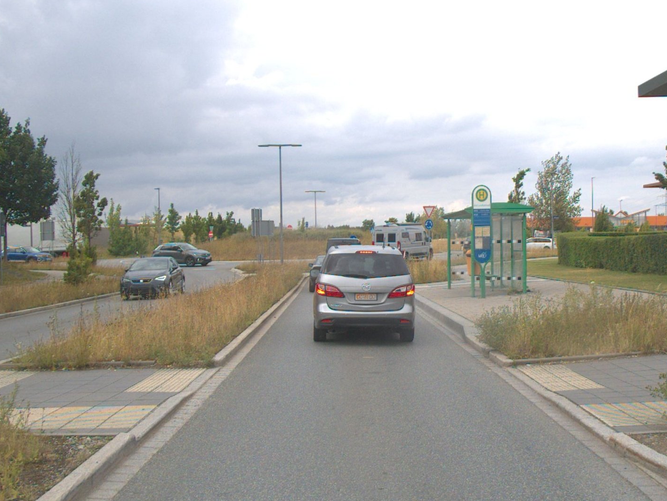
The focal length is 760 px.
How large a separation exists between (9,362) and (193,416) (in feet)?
14.6

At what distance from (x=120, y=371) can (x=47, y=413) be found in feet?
8.83

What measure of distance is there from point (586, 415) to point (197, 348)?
5621 mm

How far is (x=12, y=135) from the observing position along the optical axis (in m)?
42.4

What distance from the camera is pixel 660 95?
40590 mm

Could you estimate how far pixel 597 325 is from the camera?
1073 cm

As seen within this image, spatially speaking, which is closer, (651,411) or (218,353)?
(651,411)

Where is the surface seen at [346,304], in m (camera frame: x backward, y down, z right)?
(-12.21, 0.82, 0.21)

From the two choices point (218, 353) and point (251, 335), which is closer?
point (218, 353)

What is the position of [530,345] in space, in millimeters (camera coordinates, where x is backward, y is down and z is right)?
(-10428, 1256, 2737)

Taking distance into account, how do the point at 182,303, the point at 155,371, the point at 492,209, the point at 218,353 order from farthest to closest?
the point at 492,209 > the point at 182,303 > the point at 218,353 > the point at 155,371

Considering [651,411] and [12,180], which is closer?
[651,411]

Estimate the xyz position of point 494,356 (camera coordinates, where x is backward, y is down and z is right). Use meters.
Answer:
(-10.79, 1.45, 2.30)

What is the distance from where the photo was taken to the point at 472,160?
20625 mm

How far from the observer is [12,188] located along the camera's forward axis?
41.1 m

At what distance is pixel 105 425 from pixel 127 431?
1.08 feet

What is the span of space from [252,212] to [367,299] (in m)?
33.9

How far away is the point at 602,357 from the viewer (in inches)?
390

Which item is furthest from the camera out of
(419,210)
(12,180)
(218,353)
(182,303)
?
(419,210)

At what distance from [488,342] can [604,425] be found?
15.9 feet

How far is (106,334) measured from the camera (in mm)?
11192

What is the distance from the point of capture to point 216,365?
33.1 ft

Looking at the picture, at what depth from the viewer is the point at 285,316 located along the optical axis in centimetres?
1831
